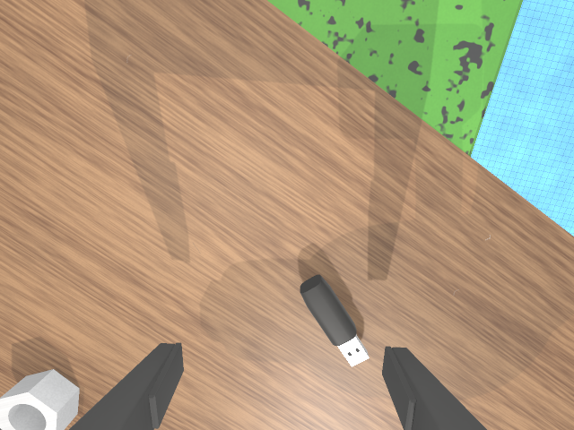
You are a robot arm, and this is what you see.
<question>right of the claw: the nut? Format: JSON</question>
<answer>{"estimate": false}</answer>
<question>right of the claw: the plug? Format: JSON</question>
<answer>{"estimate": true}</answer>
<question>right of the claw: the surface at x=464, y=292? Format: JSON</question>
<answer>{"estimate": true}</answer>
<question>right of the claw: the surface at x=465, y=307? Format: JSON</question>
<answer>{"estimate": true}</answer>
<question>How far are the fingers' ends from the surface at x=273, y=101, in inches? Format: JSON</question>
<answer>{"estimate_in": 3.6}</answer>
